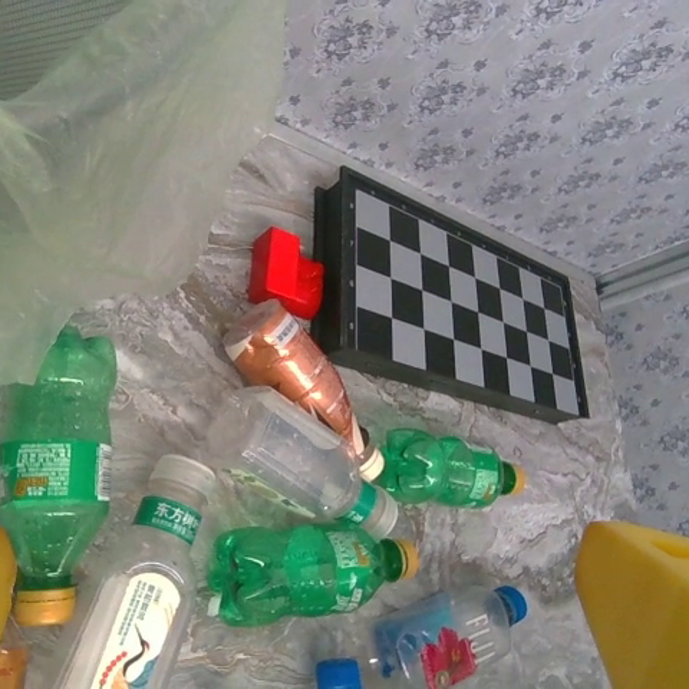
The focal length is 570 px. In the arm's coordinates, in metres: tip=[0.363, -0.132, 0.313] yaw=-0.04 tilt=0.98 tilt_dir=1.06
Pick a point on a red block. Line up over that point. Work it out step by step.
Red block: at (284, 276)
Where the gripper would land: (6, 570)
Gap right in the image ~ 0.165 m
Gap up in the image ~ 0.225 m
Image right, in the arm's axes = (cos(yaw), sin(yaw)) = (cos(-0.04), sin(-0.04)) = (0.999, -0.040)
Image up, in the arm's axes = (-sin(yaw), cos(yaw)) = (0.040, 0.999)
Move = gap right * image right + gap up * image up = 0.165 * (0.999, -0.040) + 0.225 * (0.040, 0.999) = (0.174, 0.218) m
Target = tip + move = (0.363, -0.132) + (0.174, 0.218) = (0.537, 0.086) m
Distance to move = sqrt(0.174**2 + 0.218**2) = 0.279 m
Lined up before moving (within 0.02 m)? 0.279 >= 0.02, so no
